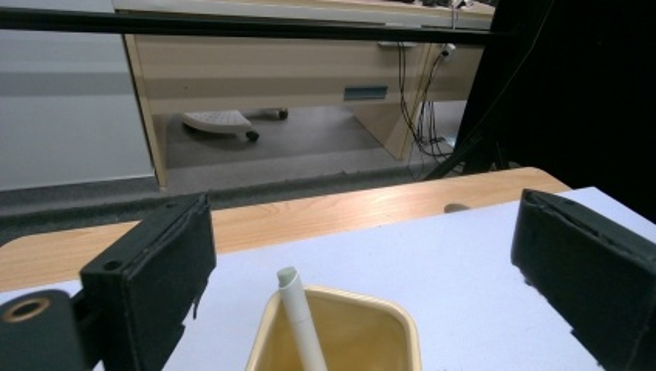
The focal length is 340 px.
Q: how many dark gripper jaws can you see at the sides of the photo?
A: there are two dark gripper jaws, one on each side.
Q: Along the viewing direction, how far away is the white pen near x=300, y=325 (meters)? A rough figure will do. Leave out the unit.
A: 0.2
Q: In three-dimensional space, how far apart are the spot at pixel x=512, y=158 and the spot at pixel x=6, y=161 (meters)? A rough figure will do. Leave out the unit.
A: 2.0
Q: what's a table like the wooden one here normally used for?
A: putting things on or working at
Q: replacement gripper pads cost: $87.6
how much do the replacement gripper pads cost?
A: the replacement gripper pads cost $87.6.
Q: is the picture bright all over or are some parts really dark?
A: it's uneven, with the table lit well enough but the upper right almost black.
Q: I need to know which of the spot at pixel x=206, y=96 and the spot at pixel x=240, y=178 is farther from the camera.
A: spot at pixel x=240, y=178
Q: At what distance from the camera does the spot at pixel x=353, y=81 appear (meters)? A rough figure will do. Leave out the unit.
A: 1.4
